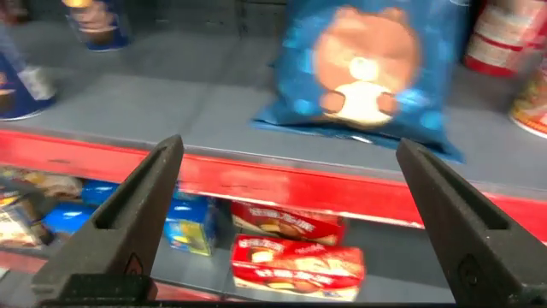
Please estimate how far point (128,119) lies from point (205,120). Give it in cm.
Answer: 8.9 centimeters
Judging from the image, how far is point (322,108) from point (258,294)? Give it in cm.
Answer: 45.5 centimeters
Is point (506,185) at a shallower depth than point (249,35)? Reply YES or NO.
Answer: YES
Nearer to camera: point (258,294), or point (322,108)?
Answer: point (322,108)
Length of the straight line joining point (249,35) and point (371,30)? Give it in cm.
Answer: 28.0 centimeters
